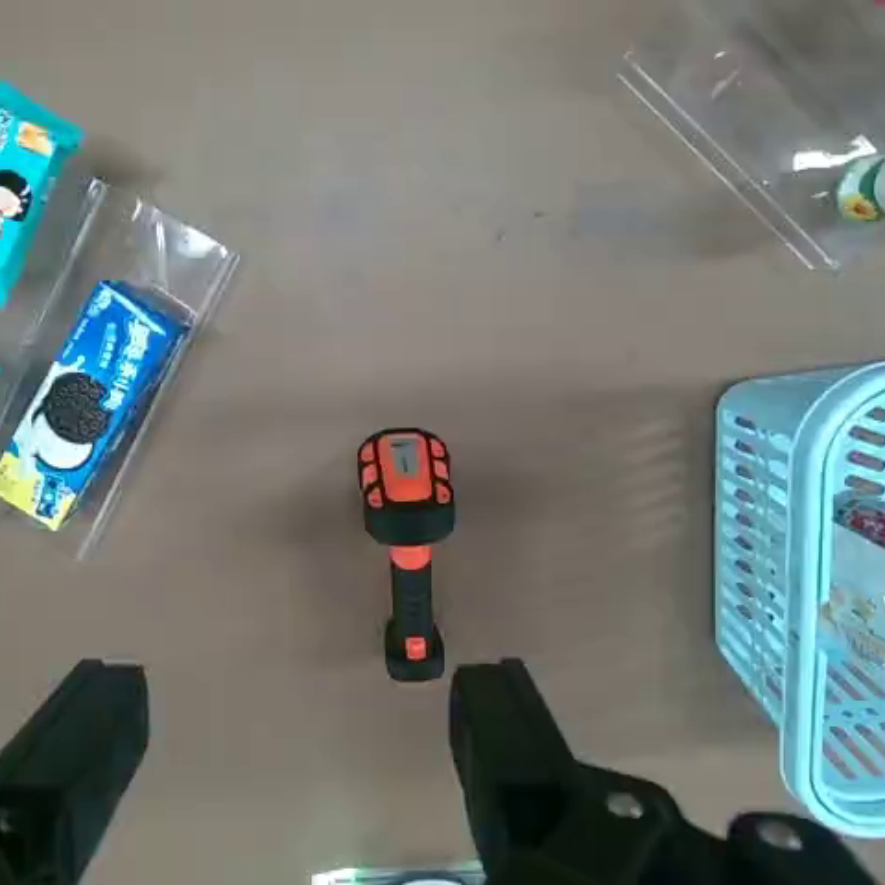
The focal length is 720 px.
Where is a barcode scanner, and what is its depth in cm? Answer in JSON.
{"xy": [401, 535], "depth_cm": 52.2}
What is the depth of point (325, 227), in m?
0.557
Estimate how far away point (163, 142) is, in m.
0.541
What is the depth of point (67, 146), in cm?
43.1
